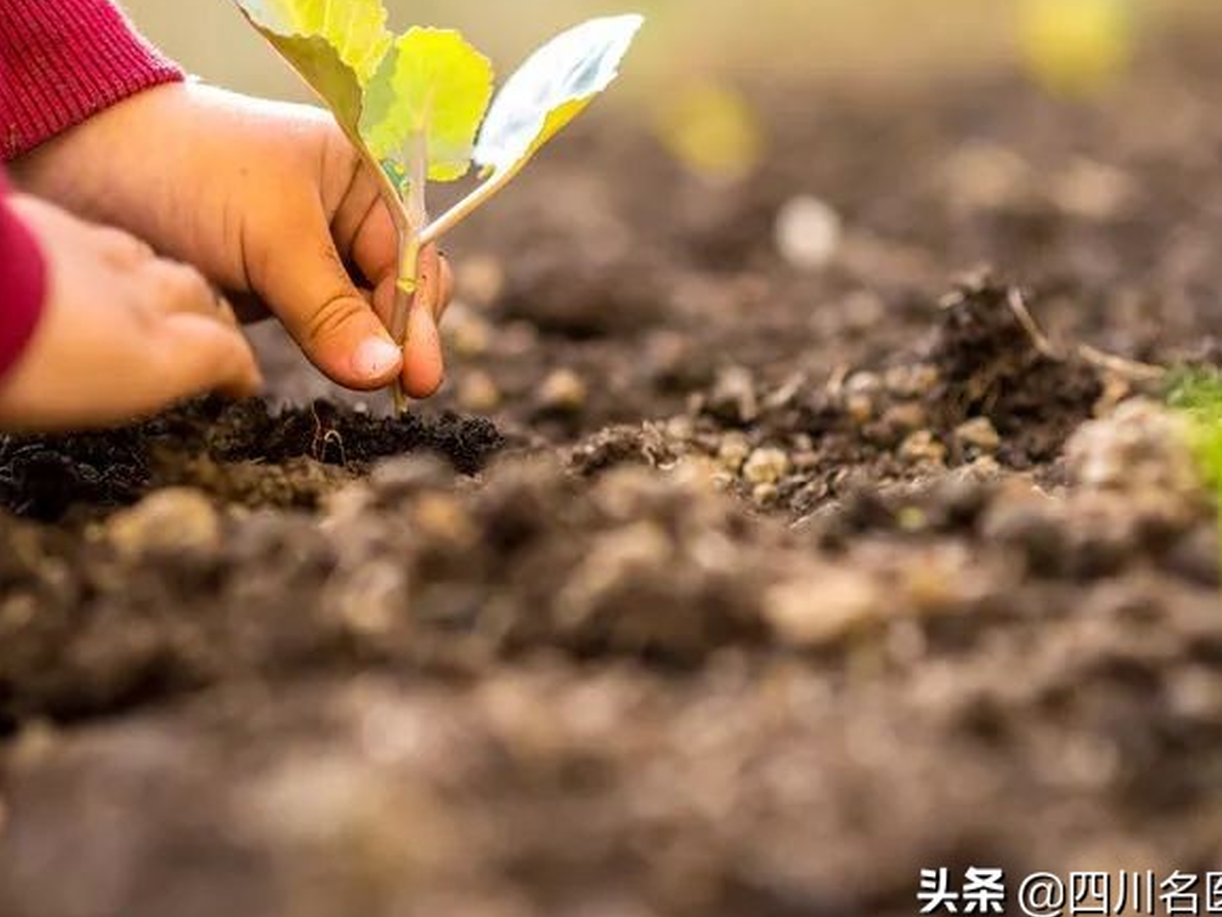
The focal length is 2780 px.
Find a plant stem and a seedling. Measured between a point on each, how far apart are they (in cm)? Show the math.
Plant stem: pixel (410, 255), depth ≈ 62.8 cm
Seedling: pixel (408, 77), depth ≈ 61.1 cm
Offset in the image plane ≈ 3.8 cm
Depth offset = 62.8 − 61.1 = 1.7 cm
Distance = √(offset in the image plane² + depth offset²) = √(3.8² + 1.7²) = 4.2 cm
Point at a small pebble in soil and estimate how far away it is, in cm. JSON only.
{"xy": [822, 608], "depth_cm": 49.1}
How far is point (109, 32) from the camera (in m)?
0.66
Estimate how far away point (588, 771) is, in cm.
45.5
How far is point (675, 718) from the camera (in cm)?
47.2
